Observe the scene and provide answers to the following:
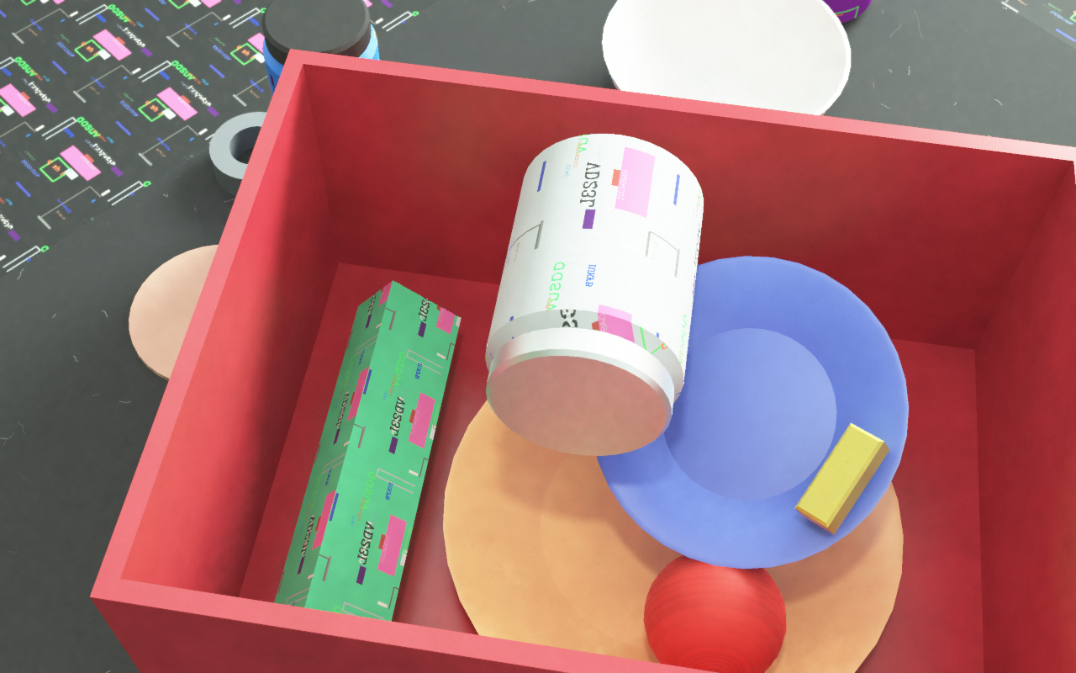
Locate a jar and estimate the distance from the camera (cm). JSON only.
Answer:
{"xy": [596, 296], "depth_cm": 56.4}

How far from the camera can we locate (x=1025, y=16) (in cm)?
190.7

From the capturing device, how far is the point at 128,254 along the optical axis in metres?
0.82

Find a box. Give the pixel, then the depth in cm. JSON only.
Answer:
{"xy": [371, 458], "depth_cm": 68.5}

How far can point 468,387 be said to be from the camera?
76.7 centimetres

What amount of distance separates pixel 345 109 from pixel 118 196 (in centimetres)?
109.2

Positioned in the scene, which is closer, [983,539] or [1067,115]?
[983,539]

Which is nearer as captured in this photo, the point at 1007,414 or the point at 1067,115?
the point at 1007,414

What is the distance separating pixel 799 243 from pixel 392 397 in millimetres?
235

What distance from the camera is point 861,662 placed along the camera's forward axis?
0.66m

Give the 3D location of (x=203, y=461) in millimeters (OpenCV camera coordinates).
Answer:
(-151, 56, 605)

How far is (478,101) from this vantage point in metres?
0.68

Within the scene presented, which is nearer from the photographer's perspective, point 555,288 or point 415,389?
point 555,288

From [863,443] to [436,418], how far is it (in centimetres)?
22.9

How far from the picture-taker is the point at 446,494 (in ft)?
2.31

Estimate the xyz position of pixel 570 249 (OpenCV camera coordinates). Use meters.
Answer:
(0.014, -0.038, 0.581)

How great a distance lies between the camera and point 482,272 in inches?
31.47

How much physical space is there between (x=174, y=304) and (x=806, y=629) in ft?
1.33

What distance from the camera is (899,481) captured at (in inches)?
29.03
